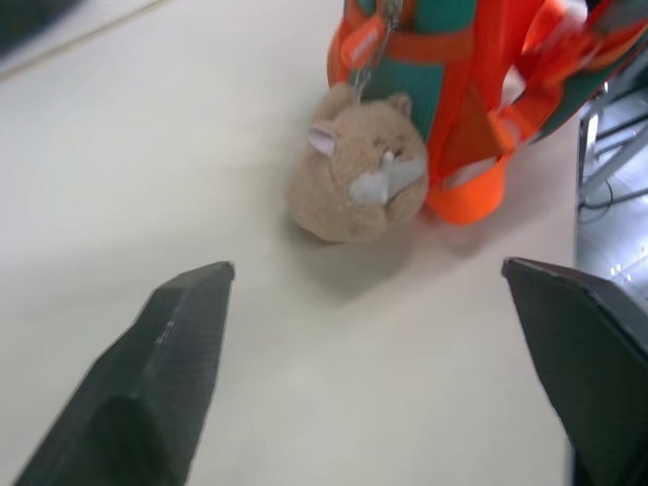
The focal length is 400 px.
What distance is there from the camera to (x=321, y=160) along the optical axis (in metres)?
0.187

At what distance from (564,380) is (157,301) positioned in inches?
3.08

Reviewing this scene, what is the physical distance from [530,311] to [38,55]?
34.8cm

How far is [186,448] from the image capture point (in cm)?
6.9

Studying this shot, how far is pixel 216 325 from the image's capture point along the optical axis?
0.291ft

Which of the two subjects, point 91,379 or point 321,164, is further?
point 321,164

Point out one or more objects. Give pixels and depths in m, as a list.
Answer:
- bear (356, 181): 0.181 m

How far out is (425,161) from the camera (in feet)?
0.633

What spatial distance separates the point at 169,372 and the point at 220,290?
0.031 meters

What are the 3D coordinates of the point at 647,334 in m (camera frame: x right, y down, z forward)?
(0.051, 0.014, 0.062)

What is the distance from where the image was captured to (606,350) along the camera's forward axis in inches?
2.56

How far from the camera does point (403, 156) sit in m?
0.184

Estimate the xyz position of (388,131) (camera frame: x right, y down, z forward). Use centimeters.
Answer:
(3.0, -5.2, 18.3)

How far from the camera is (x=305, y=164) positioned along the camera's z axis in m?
0.196

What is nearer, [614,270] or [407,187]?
[407,187]

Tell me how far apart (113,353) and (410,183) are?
0.516ft

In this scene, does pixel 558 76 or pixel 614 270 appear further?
pixel 614 270

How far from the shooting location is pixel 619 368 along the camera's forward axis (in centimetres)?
6.3
